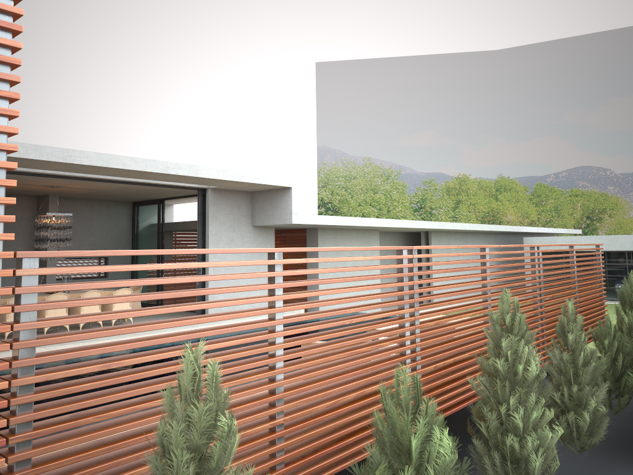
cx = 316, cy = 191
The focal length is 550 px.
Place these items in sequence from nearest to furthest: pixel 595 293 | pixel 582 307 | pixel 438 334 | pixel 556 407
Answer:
1. pixel 438 334
2. pixel 556 407
3. pixel 582 307
4. pixel 595 293

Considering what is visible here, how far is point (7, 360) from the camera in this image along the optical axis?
2594 mm

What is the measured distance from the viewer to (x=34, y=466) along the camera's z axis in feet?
8.61

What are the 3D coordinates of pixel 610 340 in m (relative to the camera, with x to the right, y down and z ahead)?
(4.13, 2.09, 7.67)

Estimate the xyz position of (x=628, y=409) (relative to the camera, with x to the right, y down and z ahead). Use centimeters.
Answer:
(552, 385, 966)

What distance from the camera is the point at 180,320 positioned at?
3297mm

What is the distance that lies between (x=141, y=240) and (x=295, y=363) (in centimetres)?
1392

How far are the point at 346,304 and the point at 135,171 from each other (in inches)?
360

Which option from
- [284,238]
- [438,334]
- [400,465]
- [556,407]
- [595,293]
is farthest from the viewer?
[284,238]

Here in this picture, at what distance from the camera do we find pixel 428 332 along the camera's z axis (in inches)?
215

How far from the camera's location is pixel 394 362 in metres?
4.96

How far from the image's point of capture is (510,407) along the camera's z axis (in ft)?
16.2

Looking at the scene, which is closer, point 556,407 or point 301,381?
point 301,381

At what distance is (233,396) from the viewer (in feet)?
11.6

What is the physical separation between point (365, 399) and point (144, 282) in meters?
2.39

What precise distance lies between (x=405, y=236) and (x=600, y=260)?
41.4 feet

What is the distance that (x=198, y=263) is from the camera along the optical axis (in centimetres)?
340

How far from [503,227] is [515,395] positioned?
2009 centimetres

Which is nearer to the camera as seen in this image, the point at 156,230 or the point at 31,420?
the point at 31,420

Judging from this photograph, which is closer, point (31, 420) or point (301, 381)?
point (31, 420)

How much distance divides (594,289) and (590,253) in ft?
2.45

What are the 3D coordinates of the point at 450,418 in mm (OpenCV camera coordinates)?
(2286, 3854, 9288)

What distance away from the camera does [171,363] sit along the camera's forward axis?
129 inches
